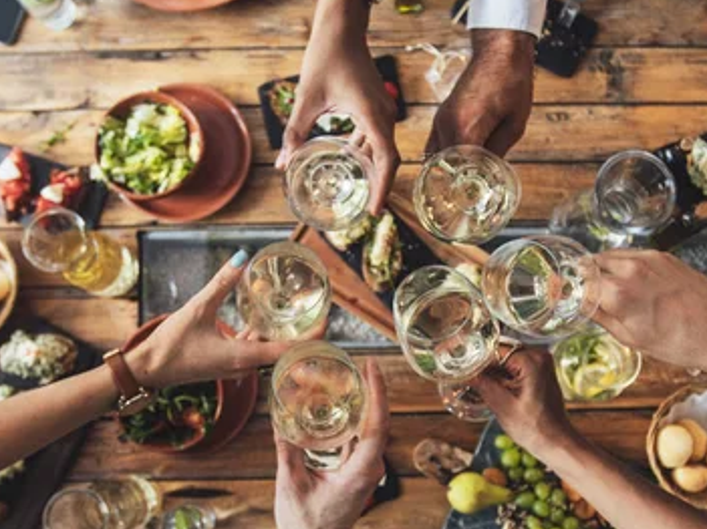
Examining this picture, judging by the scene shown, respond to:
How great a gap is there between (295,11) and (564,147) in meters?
0.94

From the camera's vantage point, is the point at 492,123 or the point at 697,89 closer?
the point at 492,123

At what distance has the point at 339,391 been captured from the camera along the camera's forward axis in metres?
1.71

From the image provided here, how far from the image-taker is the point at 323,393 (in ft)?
5.64

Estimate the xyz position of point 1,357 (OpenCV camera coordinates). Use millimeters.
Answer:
(-1013, 266, 2173)

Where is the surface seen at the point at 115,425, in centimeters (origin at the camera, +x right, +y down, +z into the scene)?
(-69, 47, 220)

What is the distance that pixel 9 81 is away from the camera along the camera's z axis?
2.39m

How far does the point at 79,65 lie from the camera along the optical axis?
94.2 inches

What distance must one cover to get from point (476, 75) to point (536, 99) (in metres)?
0.50

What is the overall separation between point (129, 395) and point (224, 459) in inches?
18.6

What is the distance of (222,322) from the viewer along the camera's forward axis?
6.72 feet

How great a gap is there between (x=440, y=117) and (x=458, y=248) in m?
0.41

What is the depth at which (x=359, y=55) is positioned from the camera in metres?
1.88

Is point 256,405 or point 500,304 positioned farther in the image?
point 256,405

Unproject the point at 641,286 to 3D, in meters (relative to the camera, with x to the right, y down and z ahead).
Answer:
(0.63, 0.05, 1.72)

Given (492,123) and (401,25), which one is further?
(401,25)

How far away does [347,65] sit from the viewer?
6.09 feet

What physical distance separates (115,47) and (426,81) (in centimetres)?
98

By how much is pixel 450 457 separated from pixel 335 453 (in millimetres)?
565

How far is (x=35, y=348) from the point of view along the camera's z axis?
2.14 m

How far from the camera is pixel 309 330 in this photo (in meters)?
1.88
